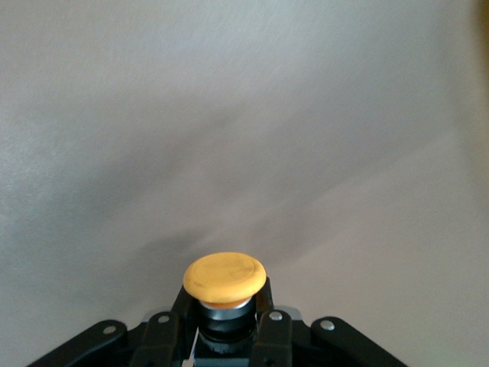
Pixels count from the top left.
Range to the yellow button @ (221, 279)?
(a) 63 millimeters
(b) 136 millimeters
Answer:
(b) 136 millimeters
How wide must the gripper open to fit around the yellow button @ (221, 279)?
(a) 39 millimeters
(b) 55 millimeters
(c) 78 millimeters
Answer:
(a) 39 millimeters
